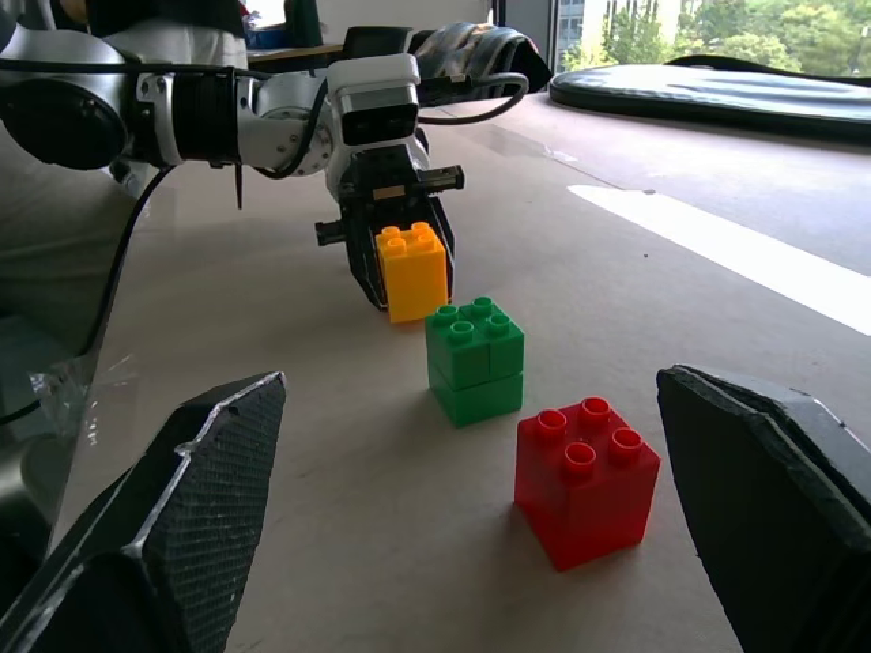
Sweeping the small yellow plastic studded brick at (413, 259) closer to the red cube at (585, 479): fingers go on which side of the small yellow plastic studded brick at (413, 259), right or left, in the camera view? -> left
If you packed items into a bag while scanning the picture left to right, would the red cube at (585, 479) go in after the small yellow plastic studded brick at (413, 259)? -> yes
